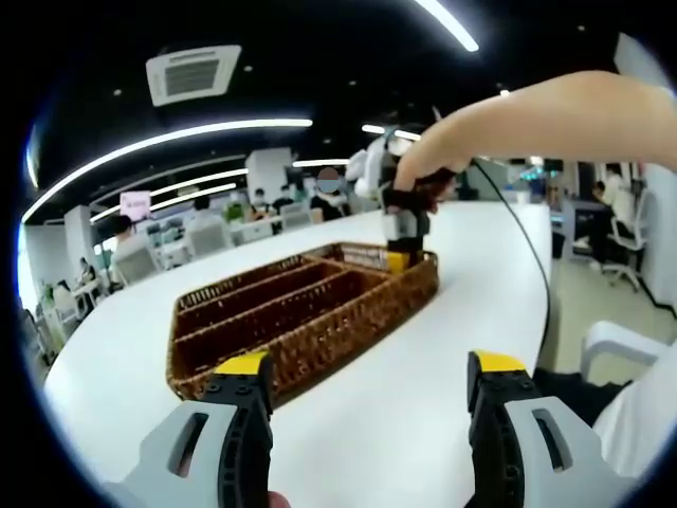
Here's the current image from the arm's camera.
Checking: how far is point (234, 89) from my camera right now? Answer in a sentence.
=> That's 1788 millimetres.
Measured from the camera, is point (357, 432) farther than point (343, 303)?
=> No.
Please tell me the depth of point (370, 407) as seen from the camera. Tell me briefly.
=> Estimated at 140 millimetres.
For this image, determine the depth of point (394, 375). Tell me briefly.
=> Looks like 171 millimetres.
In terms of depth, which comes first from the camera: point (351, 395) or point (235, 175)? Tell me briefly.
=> Looks like point (351, 395).
